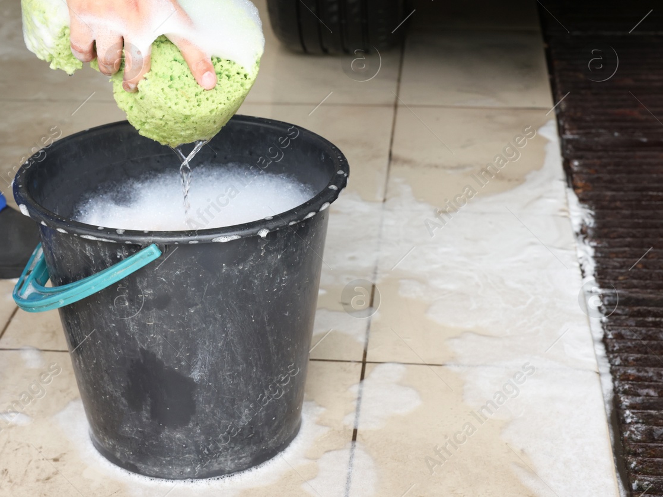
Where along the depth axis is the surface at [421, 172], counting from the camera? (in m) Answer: About 1.900 meters
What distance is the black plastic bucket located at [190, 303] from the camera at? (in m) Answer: About 1.270 meters
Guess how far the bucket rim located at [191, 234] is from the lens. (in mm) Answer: About 1215 millimeters
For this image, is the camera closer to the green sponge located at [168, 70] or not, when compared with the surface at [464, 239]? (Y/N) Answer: Y
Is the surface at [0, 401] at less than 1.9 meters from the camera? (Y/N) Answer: Y
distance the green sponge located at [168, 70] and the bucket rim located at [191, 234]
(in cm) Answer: About 14.3 centimeters
